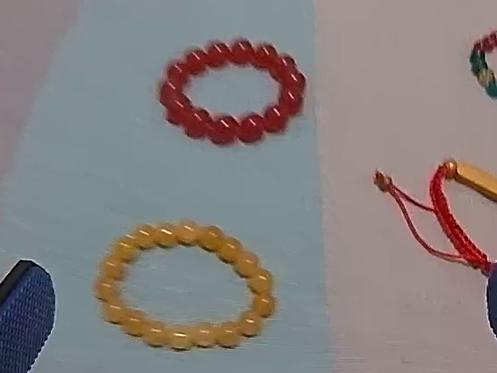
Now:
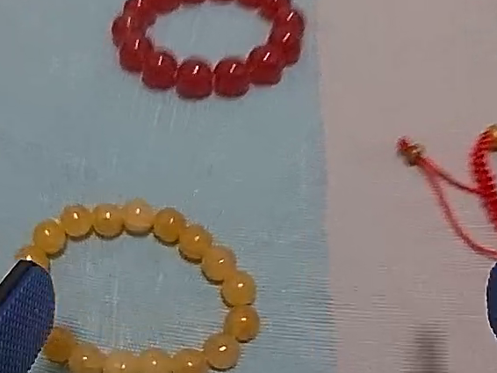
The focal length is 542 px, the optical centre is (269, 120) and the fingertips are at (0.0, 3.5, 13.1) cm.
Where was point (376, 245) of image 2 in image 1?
[358, 250]
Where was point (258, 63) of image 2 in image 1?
[271, 116]
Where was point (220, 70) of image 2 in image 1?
[242, 122]
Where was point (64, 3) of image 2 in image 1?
[117, 66]
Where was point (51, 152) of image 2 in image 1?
[121, 186]
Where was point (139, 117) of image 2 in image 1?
[183, 158]
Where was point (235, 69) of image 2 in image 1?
[253, 121]
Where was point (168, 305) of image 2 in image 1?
[211, 293]
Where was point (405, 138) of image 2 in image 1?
[380, 170]
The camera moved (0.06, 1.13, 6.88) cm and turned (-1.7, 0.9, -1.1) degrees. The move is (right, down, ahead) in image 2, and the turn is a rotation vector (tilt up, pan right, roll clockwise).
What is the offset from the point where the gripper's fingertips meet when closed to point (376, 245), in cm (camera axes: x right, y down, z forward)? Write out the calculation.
In image 1: (358, 250)
Lens distortion: small
Without the rotation = (358, 250) rotated by (1.7, -0.9, 1.1) degrees = (346, 234)
Disparity in x = 346 − 376 = -30 px
Pixels from centre = 346 − 269 = 77 px
Depth = (focal length × move right − pixels from centre × move ahead) ÷ disparity = (542 × 0.06 − 77 × 6.88) ÷ (-30) = (32.52 − 529.76) ÷ (-30) = -497.24 ÷ (-30) = 16.6 cm
Right of the camera ≈ 3.4 cm
Down from the camera ≈ 4.0 cm
Offset = (right, down, depth) − fingertips = (3.4, 4.0, 16.6) − (0.0, 3.5, 13.1) = (3.4, 0.5, 3.5) cm
Between the fingers? no
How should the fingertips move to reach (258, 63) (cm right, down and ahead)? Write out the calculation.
In image 1: (271, 116)
Lens distortion: small
Without the rotation = (271, 116) rotated by (1.7, -0.9, 1.1) degrees = (263, 100)
Disparity in y = 100 − 63 = 37 px
Pixels from centre = 100 − 120 = -20 px
Depth = (focal length × move down − pixels from centre × move ahead) ÷ disparity = (542 × 1.13 − (-20) × 6.88) ÷ 37 = (612.46 − (-137.6)) ÷ 37 = 750.06 ÷ 37 = 20.3 cm
Right of the camera = (x − centre x) × depth ÷ focal length = (258 − 269) × 20.3 ÷ 542 = -0.4 cm
Down from the camera = (y − centre y) × depth ÷ focal length = (63 − 120) × 20.3 ÷ 542 = -2.1 cm
Offset = (right, down, depth) − fingertips = (-0.4, -2.1, 20.3) − (0.0, 3.5, 13.1) = (-0.4, -5.6, 7.2) cm
Between the fingers? no
